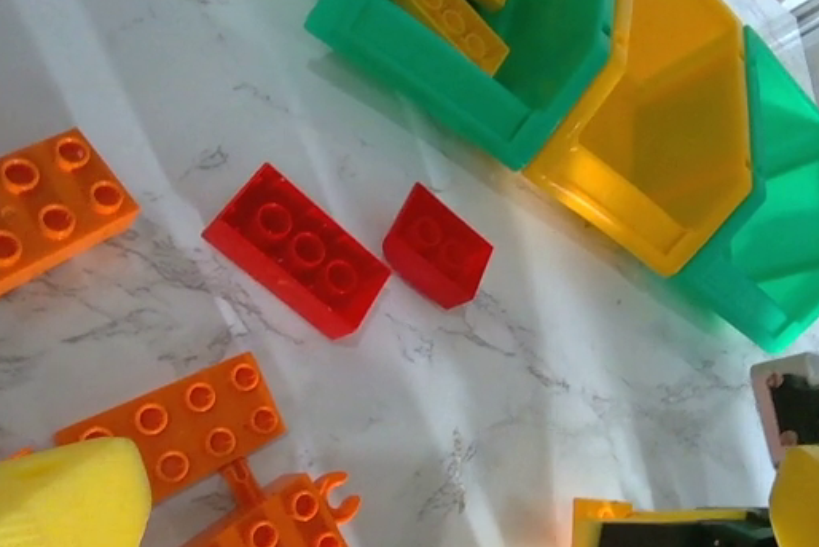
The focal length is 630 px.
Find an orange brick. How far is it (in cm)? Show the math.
Location: (24, 211)
Edges: (3, 157), (59, 262)
Size in pixels = √((59 - 3)² + (262 - 157)²) = 119 px
Actual size ≈ 3.3 cm
Distance = focal length × actual size / size in pixels = 630 × 3.3 / 119 = 17.5 cm
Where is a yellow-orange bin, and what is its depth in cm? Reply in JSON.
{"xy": [647, 158], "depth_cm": 40.9}
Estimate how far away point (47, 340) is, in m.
0.190
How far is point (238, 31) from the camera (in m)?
0.261
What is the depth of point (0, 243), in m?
0.172
